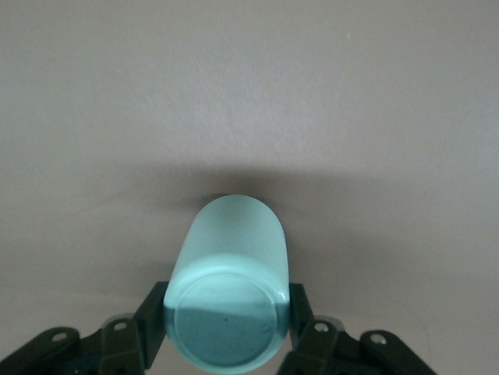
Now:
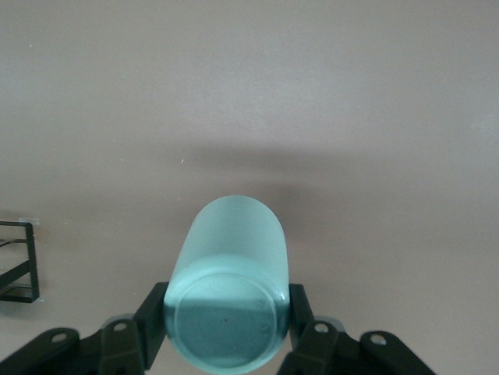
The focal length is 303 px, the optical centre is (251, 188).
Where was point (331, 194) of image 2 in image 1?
[293, 220]
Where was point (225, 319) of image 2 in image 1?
moved
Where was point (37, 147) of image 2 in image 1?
out of view
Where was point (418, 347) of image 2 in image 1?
out of view
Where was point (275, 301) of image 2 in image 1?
moved
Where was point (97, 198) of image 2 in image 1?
out of view
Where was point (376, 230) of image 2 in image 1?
[384, 294]
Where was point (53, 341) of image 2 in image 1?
on the gripper
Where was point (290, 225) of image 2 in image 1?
hidden
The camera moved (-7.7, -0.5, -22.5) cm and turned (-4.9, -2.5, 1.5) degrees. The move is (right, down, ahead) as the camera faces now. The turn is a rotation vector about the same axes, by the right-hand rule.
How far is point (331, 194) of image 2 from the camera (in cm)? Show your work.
In image 1: (293, 220)
Lens distortion: small
Without the rotation = (293, 220) rotated by (4.9, 2.5, -1.5) degrees = (307, 193)
Parallax in x = 307 − 331 = -24 px
Pixels from centre = 307 − 251 = 56 px
Depth = (focal length × move right − pixels from centre × move ahead) ÷ parallax = (303 × (-7.7) − 56 × (-22.5)) ÷ (-24) = (-2333.1 − (-1260)) ÷ (-24) = -1073.1 ÷ (-24) = 44.7 cm
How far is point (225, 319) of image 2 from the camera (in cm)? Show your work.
In image 1: it moved, so can't triangulate
Depth by eye ≈ 13.0 cm
